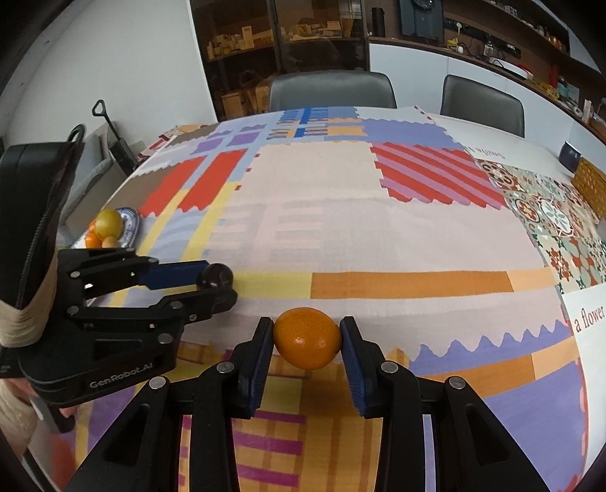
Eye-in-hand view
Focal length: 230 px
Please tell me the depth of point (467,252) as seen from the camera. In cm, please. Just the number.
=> 18.8
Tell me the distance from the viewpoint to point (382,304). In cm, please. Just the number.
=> 16.8
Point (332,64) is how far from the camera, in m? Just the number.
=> 0.956
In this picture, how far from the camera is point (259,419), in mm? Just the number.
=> 123
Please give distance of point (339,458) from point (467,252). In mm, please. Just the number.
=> 205
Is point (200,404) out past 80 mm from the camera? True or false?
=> False.
